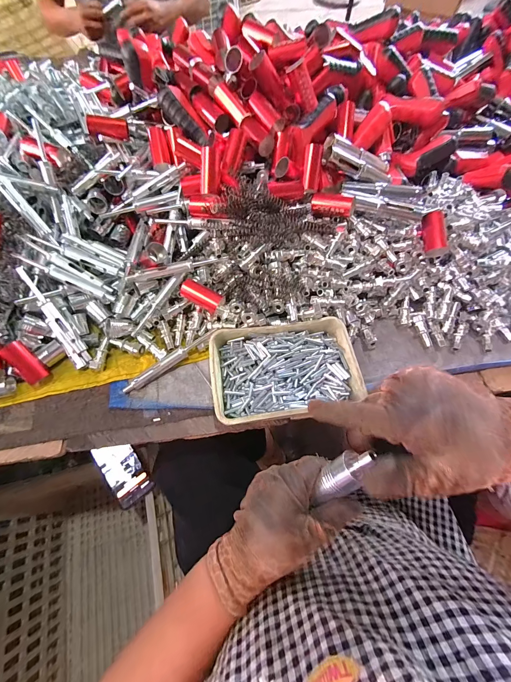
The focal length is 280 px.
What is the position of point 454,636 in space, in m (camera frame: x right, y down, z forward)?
(0.131, 0.195, 0.185)

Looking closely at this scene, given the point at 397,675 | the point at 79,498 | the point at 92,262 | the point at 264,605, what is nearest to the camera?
the point at 397,675

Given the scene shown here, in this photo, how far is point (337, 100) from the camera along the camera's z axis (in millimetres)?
475

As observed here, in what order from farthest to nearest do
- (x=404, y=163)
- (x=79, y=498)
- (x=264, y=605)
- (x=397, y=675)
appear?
(x=79, y=498) > (x=404, y=163) > (x=264, y=605) > (x=397, y=675)

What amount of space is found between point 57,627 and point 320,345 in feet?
3.348

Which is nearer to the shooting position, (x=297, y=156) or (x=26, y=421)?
(x=26, y=421)

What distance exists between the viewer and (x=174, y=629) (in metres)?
0.253

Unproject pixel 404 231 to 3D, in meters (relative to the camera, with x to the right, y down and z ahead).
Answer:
(0.235, -0.173, 0.439)

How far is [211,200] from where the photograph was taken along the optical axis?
416 mm

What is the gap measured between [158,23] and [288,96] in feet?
2.860

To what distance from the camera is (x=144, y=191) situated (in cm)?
45.8

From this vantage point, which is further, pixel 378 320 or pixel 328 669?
pixel 378 320

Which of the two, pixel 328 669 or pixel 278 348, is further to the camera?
pixel 278 348

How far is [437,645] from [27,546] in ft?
2.924

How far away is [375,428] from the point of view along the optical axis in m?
0.217

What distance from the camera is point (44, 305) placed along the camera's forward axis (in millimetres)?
394

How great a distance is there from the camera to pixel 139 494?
23.17 inches

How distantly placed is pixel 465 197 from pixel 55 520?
4.201 feet

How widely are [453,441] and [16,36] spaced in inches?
88.03

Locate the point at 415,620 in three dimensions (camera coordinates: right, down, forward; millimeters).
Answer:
(116, 203, 203)

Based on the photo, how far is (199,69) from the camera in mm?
451

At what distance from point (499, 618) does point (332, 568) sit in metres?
0.124

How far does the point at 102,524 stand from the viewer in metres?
0.830
